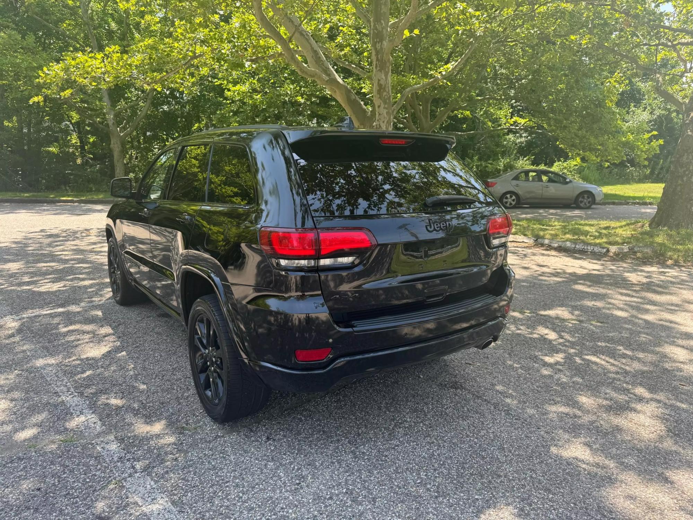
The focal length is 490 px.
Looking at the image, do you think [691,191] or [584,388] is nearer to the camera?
[584,388]

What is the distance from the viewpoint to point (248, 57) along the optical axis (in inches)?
449

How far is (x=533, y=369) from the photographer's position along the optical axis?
397cm

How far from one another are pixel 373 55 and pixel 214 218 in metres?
7.55

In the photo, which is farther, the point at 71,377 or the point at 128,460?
the point at 71,377

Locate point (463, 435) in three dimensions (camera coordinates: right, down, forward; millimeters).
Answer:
(712, 1065, 2979)

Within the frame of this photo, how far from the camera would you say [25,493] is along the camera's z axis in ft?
8.06

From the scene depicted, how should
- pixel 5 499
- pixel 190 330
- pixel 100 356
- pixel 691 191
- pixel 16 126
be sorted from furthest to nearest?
pixel 16 126 → pixel 691 191 → pixel 100 356 → pixel 190 330 → pixel 5 499

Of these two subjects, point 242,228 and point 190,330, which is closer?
point 242,228

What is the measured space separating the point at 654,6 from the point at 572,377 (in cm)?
1295

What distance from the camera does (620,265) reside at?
800 centimetres

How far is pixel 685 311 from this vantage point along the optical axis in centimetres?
555

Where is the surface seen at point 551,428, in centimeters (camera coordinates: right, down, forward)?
(128, 105, 307)

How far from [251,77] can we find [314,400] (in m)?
18.3

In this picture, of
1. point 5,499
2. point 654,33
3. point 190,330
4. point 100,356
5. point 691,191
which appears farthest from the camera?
point 654,33

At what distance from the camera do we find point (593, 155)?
17.0 metres

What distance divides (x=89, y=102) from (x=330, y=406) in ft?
77.1

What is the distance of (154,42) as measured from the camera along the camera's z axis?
1183cm

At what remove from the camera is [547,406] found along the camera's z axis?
3.36 metres

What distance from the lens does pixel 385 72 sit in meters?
9.63

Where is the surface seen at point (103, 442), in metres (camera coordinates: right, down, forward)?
(-1.44, 1.08, 2.90)

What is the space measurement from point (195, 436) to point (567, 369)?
2886 millimetres

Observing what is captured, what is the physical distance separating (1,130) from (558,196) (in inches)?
986
